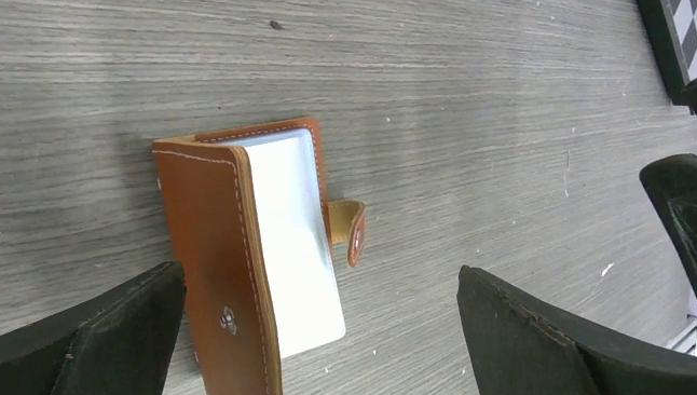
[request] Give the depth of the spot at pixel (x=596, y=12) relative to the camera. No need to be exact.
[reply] 39 centimetres
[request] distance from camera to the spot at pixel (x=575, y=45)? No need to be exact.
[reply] 37 centimetres
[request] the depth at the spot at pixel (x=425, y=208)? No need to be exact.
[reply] 28 centimetres
